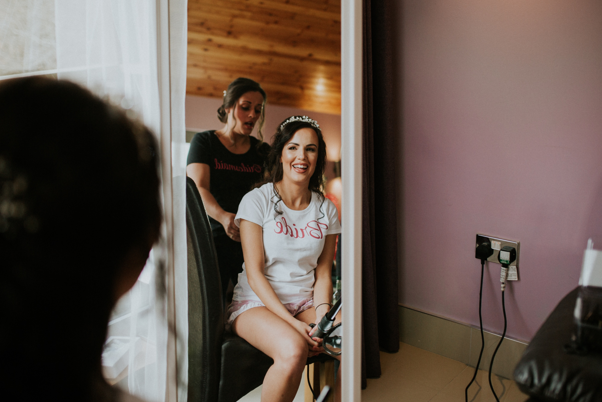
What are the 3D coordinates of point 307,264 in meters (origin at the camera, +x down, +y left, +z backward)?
(0.20, -0.02, -1.21)

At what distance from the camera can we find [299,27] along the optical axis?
4.98ft

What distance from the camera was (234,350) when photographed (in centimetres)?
111

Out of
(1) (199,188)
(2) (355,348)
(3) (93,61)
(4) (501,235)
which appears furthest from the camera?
(4) (501,235)

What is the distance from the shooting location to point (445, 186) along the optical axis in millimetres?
1691

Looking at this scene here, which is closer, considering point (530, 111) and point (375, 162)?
point (530, 111)

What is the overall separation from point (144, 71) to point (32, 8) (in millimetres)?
252

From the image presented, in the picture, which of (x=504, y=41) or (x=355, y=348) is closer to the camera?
(x=355, y=348)

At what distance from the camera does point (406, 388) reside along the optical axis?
153 cm

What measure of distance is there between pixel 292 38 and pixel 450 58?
0.67 meters

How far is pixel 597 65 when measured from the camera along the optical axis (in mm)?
1276

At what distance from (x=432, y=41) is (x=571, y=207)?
860 millimetres

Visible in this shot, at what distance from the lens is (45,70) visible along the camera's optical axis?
84 cm

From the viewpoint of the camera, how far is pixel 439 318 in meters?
1.73

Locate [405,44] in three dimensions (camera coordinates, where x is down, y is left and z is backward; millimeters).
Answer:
(-716, -478, -1750)

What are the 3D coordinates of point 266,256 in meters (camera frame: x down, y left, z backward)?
(0.17, 0.11, -1.19)

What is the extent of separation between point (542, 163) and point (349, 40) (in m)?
0.90

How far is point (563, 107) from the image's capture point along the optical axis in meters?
1.35

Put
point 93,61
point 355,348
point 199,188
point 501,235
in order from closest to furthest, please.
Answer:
point 93,61 → point 355,348 → point 199,188 → point 501,235

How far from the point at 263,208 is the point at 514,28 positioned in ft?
3.79

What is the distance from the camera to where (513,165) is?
1483 mm

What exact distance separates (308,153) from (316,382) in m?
0.69

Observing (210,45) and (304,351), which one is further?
(210,45)
